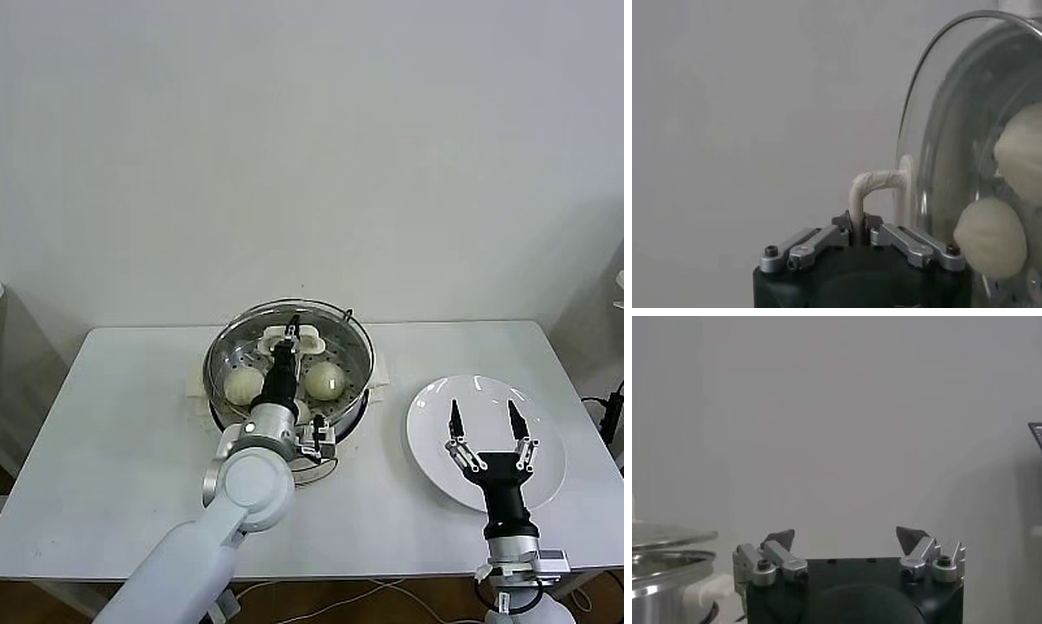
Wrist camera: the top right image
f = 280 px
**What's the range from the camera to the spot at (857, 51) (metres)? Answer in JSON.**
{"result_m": 0.512}

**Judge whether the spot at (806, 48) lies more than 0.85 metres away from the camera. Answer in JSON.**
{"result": false}

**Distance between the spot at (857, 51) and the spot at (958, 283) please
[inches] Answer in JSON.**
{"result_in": 17.8}

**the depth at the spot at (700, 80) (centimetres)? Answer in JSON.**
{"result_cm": 48.6}

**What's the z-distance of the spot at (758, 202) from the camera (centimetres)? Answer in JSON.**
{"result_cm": 49.1}

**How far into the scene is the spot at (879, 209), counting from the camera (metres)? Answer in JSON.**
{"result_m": 0.511}

